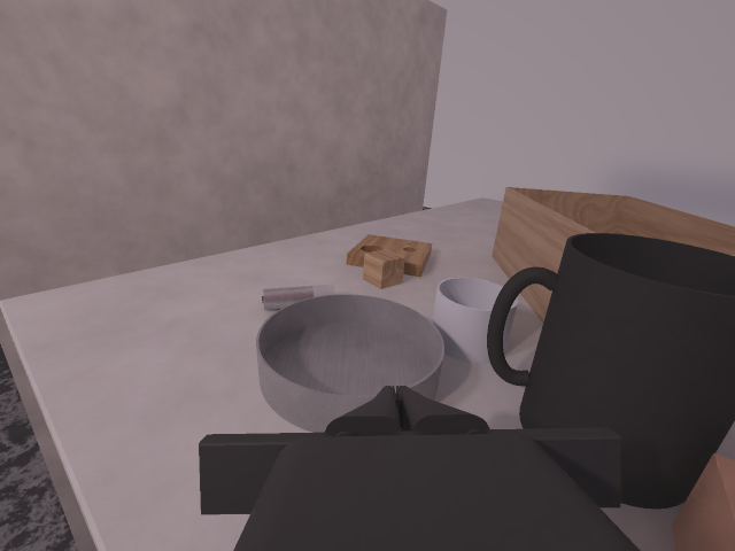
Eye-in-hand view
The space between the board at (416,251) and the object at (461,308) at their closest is 12 cm.
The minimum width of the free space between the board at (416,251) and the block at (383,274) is 1 cm.
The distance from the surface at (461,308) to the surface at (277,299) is 17 cm.
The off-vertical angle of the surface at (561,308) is 0 deg.
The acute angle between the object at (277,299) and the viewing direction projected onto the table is 70 deg.
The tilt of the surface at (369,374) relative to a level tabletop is 0 deg.
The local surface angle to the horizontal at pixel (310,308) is 89 deg.
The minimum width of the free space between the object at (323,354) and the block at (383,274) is 9 cm.
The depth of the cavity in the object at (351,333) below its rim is 3 cm.
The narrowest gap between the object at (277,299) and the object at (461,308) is 10 cm.
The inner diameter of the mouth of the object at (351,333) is 13 cm.
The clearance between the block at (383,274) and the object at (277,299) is 6 cm.
